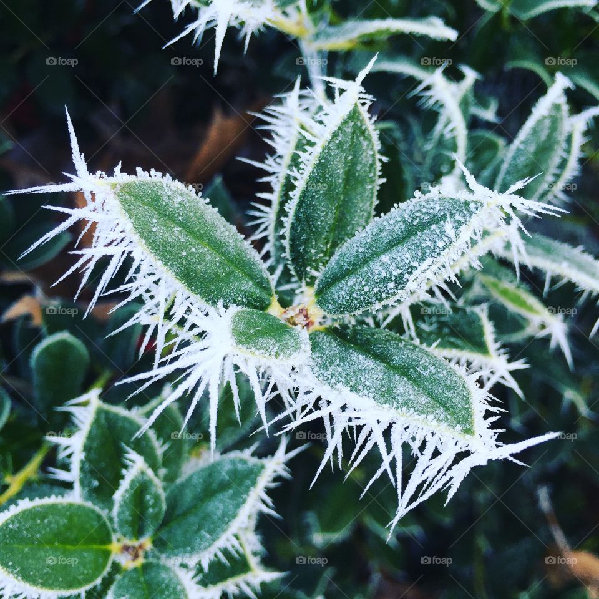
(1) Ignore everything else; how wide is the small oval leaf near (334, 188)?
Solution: 0.016 meters
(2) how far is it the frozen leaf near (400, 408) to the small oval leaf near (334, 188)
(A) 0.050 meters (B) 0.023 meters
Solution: (A)
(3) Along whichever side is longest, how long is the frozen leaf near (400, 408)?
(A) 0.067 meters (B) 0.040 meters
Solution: (B)
